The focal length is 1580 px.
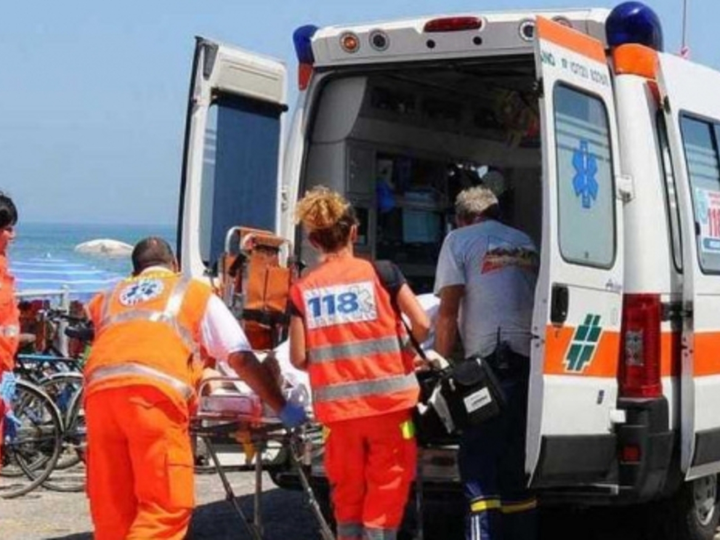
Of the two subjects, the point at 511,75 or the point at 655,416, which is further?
the point at 511,75

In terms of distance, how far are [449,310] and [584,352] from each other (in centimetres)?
64

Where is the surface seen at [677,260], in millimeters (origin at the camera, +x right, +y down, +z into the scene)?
(1406, -41, 7020)

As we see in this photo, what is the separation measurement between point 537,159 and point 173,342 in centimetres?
505

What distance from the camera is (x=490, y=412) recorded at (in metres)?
6.45

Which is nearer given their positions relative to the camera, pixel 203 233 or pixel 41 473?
pixel 203 233

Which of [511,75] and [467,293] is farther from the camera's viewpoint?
[511,75]

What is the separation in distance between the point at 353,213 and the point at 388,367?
2.41 feet

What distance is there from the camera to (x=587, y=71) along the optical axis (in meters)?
6.61

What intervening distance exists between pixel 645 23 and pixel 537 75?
2.41 ft

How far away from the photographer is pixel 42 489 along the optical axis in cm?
1033

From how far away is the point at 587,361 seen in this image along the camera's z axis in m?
6.63

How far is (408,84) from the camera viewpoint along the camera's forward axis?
28.9 feet

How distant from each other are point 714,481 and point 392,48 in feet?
8.68

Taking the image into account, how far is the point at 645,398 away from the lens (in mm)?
6791

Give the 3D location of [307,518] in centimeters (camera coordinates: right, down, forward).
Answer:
(-31, 145, 921)

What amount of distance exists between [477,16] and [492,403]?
6.09 ft

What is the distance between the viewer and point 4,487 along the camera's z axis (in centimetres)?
1015

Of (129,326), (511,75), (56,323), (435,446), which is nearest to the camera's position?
(129,326)

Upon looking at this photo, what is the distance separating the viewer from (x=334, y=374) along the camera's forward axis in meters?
6.25

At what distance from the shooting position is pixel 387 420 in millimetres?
6194

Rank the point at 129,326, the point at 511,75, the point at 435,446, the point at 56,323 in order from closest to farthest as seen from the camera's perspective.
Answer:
the point at 129,326
the point at 435,446
the point at 511,75
the point at 56,323

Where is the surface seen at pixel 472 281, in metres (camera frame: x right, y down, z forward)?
(0.49, 0.05, 6.84)
